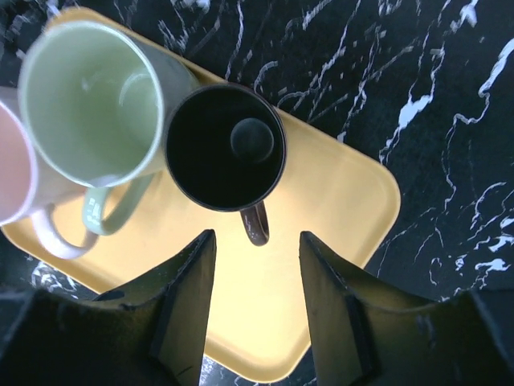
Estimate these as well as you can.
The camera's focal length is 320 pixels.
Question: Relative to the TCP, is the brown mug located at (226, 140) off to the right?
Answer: nope

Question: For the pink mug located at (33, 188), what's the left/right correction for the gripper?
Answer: About 0.134 metres left, I think.

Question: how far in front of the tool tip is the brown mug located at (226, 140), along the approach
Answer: 0.103 metres or so.

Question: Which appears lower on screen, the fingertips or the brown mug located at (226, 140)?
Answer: In the camera image, the fingertips appear lower than the brown mug located at (226, 140).

